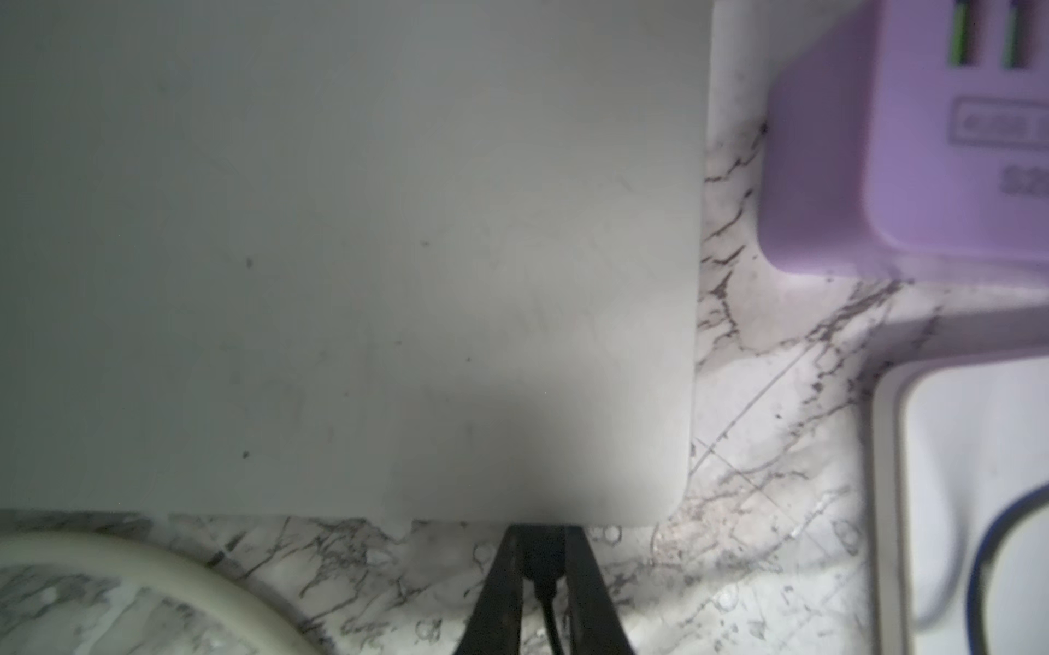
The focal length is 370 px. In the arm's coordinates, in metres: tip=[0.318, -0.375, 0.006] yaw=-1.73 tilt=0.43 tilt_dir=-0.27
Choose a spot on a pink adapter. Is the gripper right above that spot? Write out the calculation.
Pink adapter: at (905, 189)
Where the gripper would land: (534, 540)
Error right in the image ~ 0.059 m
Error up in the image ~ 0.073 m
Image right, in the arm's axes = (cos(yaw), sin(yaw)) = (cos(-1.73), sin(-1.73)) = (-0.159, -0.987)
Image up, in the arm's axes = (-sin(yaw), cos(yaw)) = (0.987, -0.159)
Move = error right * image right + error up * image up = 0.059 * (-0.159, -0.987) + 0.073 * (0.987, -0.159) = (0.063, -0.070) m
Goal = tip + move = (0.318, -0.375) + (0.063, -0.070) = (0.381, -0.445) m
Distance to move = sqrt(0.063**2 + (-0.070)**2) = 0.094 m
Lined up (within 0.02 m)? 0.094 >= 0.02, so no
